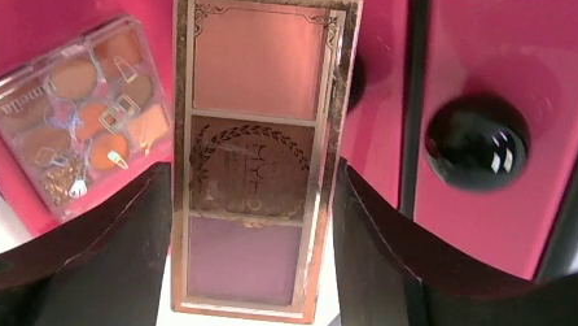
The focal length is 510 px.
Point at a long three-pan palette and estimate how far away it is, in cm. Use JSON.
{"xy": [263, 50], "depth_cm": 13.2}
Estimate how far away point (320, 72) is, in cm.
13.3
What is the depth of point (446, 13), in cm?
14.9
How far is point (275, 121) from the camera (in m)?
0.139
